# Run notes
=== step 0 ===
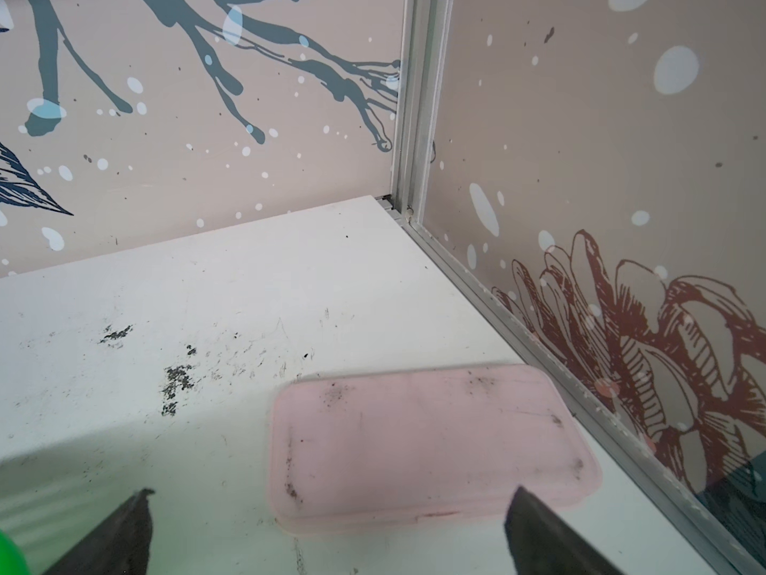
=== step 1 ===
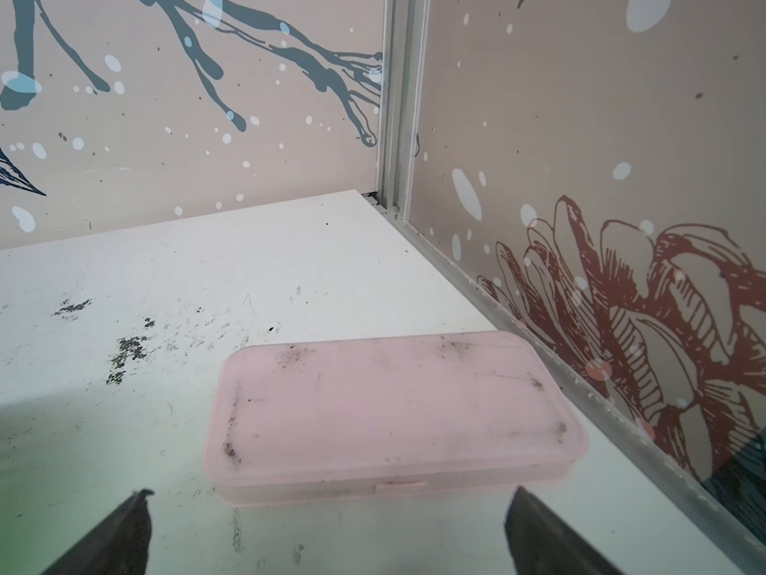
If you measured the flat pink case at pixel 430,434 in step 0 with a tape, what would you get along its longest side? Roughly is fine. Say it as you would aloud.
twenty centimetres
